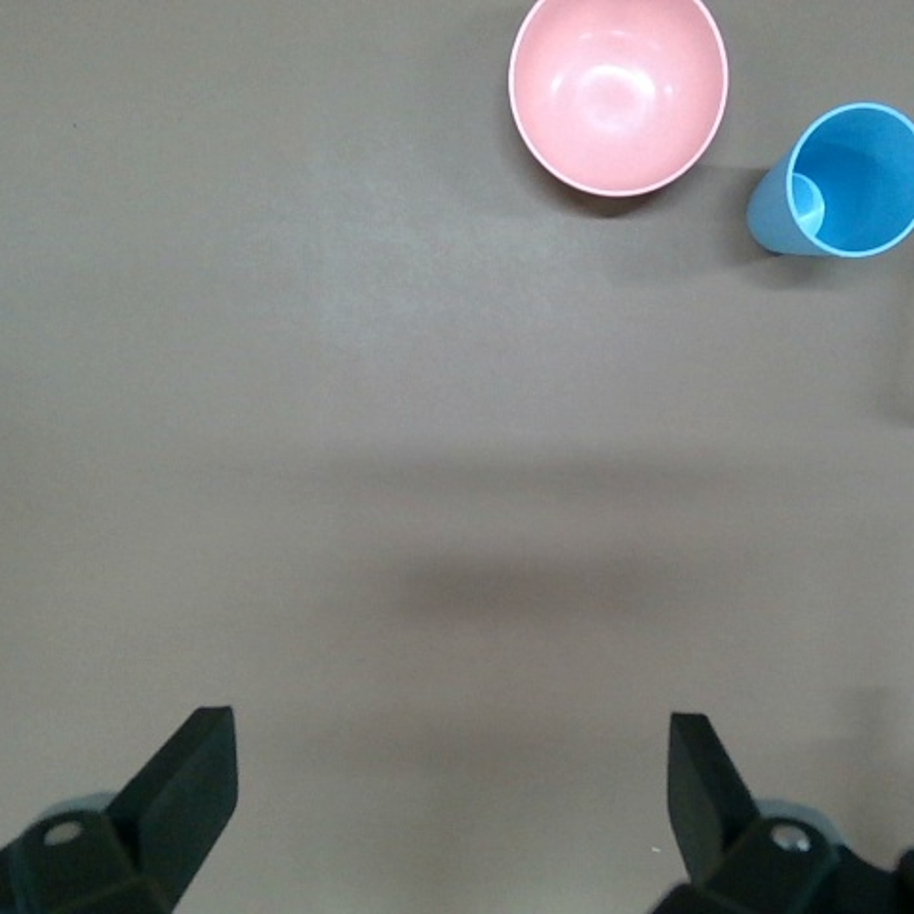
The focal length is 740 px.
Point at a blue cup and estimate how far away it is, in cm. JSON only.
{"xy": [848, 191], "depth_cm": 48.1}
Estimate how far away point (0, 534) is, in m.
0.54
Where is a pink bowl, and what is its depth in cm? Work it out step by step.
Pixel: (619, 80)
Endpoints: (511, 98), (724, 98)
Apparent span = 724 - 511 = 213 px
Actual span ≈ 13.1 cm
Distance = focal length * actual span / apparent span = 740 * 13.1 / 213 = 45.5 cm
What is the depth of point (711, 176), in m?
0.51
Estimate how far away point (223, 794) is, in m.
0.14
